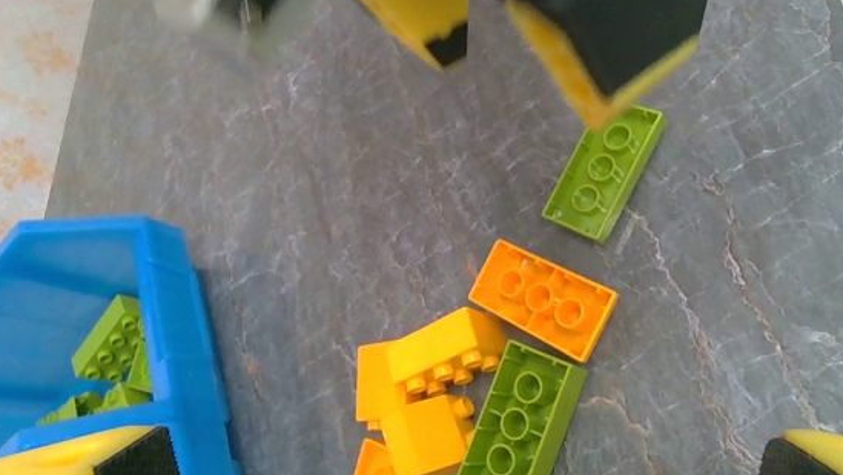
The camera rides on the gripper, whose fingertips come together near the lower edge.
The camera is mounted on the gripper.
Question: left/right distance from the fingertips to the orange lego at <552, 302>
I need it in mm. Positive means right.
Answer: 36

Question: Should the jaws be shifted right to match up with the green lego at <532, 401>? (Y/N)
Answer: Y

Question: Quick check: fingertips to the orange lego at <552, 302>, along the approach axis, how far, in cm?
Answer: 15.2

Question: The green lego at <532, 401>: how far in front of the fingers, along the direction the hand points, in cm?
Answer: 12.6

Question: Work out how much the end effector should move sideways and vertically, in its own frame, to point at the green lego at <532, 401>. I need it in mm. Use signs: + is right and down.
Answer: [26, 100]

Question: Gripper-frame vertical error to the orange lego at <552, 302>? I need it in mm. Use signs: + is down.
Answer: 67

